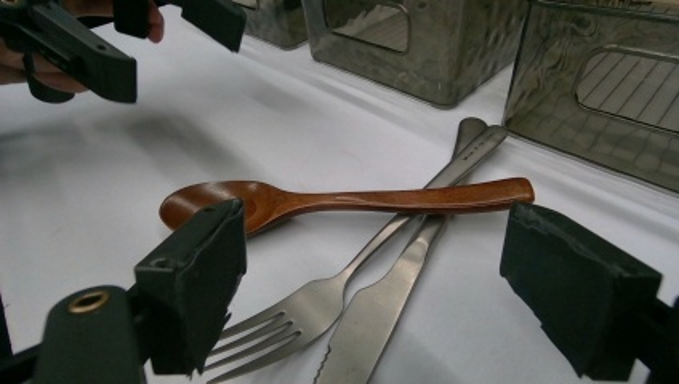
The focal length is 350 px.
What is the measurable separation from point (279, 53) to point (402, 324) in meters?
0.29

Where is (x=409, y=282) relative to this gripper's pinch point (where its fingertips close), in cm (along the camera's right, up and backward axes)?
(2.1, -3.2, -3.6)

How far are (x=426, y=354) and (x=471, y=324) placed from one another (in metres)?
0.02

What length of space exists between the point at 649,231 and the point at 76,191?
320 millimetres

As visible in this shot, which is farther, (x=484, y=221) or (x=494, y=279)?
(x=484, y=221)

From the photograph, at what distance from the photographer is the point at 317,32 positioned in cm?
28.9

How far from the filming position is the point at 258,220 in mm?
173

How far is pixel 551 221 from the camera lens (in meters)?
0.08

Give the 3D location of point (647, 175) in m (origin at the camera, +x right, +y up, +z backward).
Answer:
(0.149, 0.008, -0.167)

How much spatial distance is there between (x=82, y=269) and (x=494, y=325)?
0.20 m

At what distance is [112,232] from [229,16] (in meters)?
0.14

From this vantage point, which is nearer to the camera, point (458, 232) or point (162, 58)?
point (458, 232)

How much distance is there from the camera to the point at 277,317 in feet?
0.48

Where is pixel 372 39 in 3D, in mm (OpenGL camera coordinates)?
(25, 115, -262)

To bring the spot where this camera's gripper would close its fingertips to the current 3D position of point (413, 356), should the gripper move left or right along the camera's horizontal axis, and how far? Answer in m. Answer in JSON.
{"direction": "right", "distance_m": 0.019}

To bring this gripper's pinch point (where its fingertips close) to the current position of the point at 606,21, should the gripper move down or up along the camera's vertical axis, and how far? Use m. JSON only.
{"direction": "up", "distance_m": 0.079}

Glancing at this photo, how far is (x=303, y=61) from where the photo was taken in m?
0.32

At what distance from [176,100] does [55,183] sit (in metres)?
0.11

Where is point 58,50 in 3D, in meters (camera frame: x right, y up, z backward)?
(-0.116, 0.059, -0.143)

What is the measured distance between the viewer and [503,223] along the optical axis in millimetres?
166

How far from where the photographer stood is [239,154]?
0.761 feet

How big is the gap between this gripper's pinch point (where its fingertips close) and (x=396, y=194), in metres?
0.06

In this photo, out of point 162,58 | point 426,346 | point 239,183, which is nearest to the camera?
point 426,346

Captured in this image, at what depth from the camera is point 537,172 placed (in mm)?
186

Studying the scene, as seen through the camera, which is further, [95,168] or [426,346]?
[95,168]

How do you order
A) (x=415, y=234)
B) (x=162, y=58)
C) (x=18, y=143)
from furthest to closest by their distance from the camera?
(x=162, y=58) → (x=18, y=143) → (x=415, y=234)

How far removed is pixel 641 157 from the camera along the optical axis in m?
0.17
